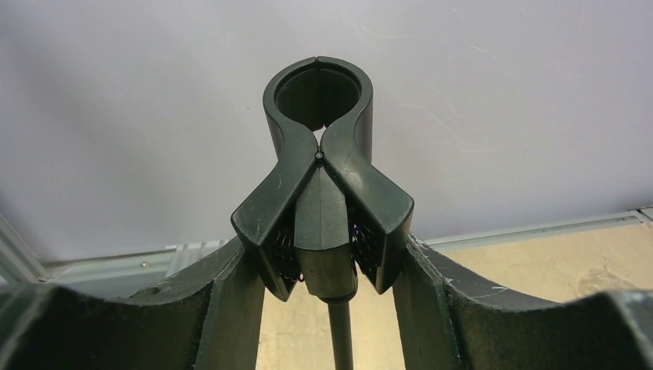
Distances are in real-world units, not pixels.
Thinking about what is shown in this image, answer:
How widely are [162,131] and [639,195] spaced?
0.760 metres

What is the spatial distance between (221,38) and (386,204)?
1.162 feet

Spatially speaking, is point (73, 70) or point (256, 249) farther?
point (73, 70)

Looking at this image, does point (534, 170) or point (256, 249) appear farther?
point (534, 170)

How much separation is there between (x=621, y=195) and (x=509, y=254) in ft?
0.852

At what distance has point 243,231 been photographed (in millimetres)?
93

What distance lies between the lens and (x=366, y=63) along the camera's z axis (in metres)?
0.403

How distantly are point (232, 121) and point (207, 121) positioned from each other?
32mm

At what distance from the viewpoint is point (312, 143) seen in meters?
0.111

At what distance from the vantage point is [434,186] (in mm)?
514

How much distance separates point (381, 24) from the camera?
380mm

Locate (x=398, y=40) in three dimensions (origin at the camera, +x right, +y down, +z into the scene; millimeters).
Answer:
(78, -176, 393)

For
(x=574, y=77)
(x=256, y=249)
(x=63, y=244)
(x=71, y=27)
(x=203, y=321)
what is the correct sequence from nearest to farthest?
1. (x=203, y=321)
2. (x=256, y=249)
3. (x=71, y=27)
4. (x=574, y=77)
5. (x=63, y=244)

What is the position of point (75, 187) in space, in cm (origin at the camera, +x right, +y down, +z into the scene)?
(-35.5, -0.3, 45.7)

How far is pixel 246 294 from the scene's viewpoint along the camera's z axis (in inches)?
3.77

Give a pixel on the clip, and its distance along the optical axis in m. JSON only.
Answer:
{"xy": [318, 154], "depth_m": 0.109}

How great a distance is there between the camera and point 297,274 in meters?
0.112

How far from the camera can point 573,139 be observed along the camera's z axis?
49.3cm
